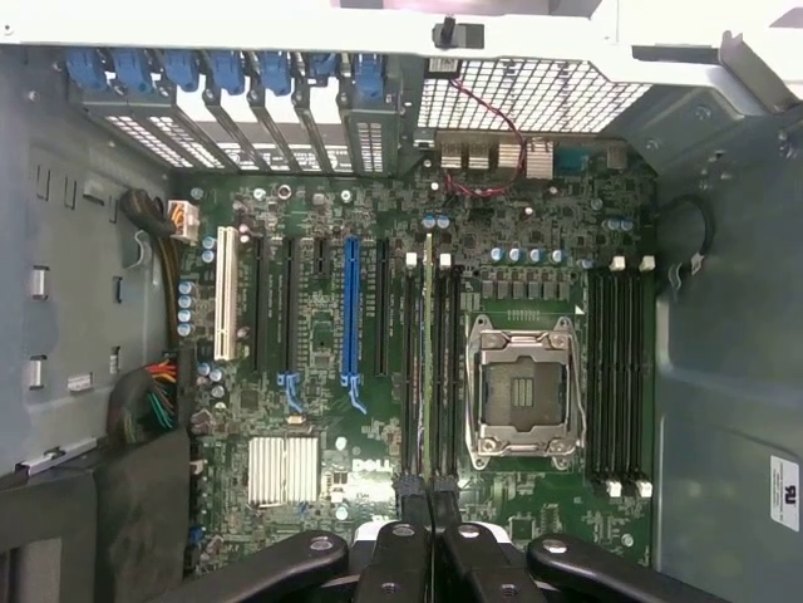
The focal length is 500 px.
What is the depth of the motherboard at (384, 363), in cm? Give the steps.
Actual span ≈ 30.5 cm
Endpoints: (198, 367), (651, 358)
Span in pixels = √((651 − 198)² + (367 − 358)²) = 453 px
Distance = focal length × actual span / span in pixels = 500 × 30.5 / 453 = 33.7 cm
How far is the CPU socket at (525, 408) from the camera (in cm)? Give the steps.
Actual span ≈ 8.3 cm
Endpoints: (525, 331), (525, 455)
Span in pixels = 455 − 331 = 124 px
Distance = focal length × actual span / span in pixels = 500 × 8.3 / 124 = 33.5 cm
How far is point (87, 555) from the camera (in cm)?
20.9
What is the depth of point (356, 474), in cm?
33.0
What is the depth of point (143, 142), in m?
0.272
